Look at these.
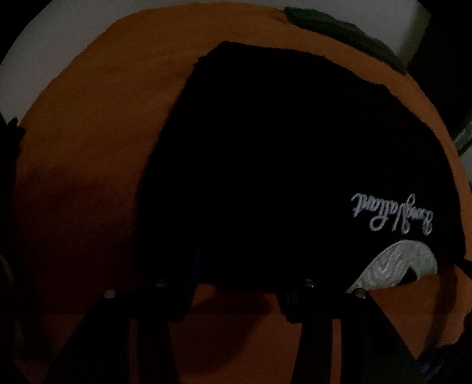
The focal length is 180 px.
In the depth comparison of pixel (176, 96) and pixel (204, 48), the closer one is pixel (176, 96).
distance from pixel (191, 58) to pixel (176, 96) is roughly 98mm
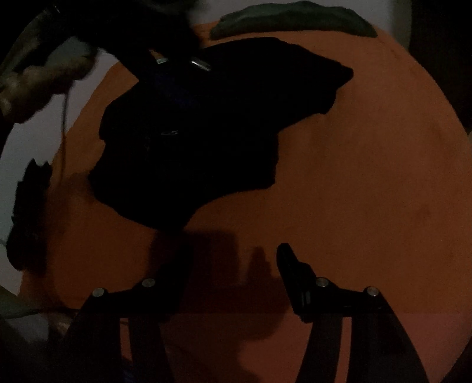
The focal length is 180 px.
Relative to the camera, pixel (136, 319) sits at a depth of 52mm.
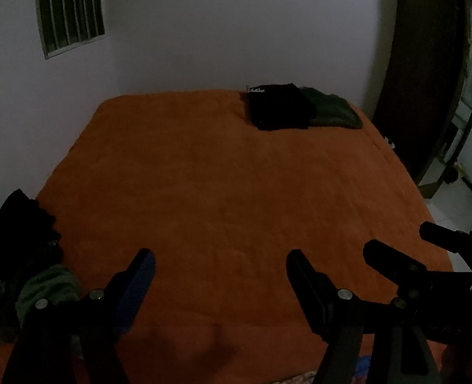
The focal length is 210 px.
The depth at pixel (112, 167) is 511mm.
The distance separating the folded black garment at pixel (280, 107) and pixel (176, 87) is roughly 651mm.
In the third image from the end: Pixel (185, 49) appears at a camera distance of 214mm.
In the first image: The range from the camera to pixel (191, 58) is 203mm.
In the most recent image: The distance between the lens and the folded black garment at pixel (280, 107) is 765mm.
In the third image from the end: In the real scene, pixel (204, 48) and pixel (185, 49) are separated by 31mm, point to point.
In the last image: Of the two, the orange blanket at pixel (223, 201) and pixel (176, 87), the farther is pixel (176, 87).
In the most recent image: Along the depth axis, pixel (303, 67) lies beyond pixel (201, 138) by 375mm.
